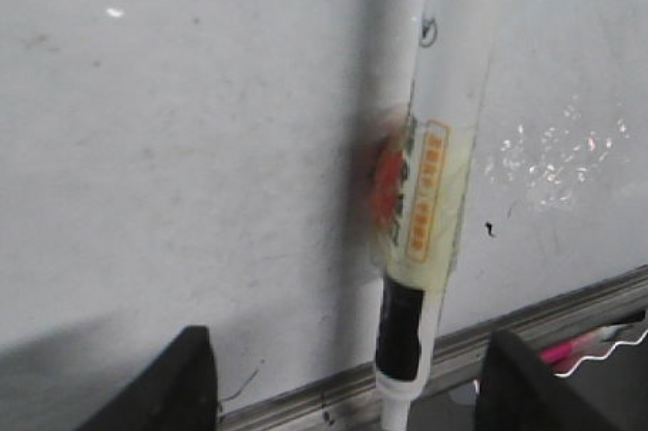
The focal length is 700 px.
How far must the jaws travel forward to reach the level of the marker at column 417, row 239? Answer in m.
0.044 m

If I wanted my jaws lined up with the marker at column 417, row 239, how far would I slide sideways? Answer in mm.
15 mm right

